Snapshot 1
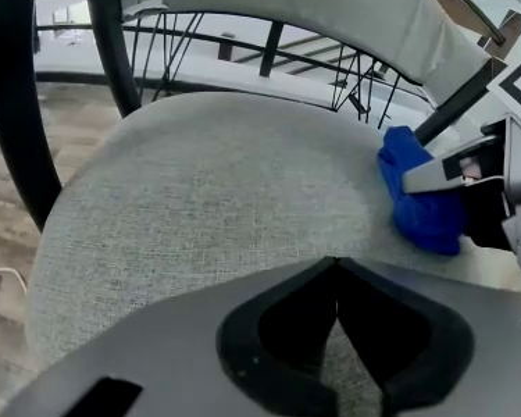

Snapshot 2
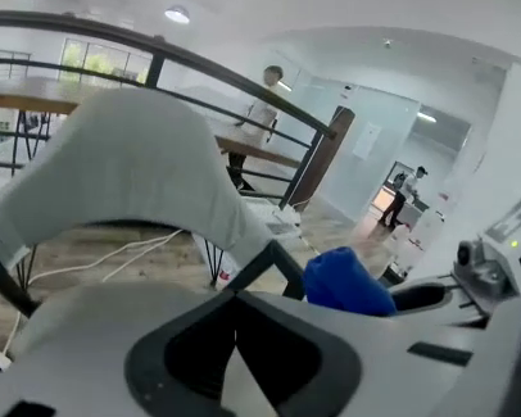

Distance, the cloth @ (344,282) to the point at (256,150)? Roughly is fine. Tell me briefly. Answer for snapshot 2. Straight-line distance, the cloth @ (344,282) to the point at (256,150): 438mm.
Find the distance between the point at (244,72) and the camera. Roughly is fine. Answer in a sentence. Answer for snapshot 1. The distance between the lens and the point at (244,72) is 994mm.
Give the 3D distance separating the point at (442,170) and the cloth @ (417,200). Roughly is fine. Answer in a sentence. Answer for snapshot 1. A string stretched from the point at (442,170) to the cloth @ (417,200) would measure 38mm.
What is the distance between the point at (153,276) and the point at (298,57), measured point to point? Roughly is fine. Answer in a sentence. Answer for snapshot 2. The segment joining the point at (153,276) and the point at (298,57) has a length of 4596mm.
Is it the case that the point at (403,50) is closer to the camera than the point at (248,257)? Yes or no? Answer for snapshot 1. No
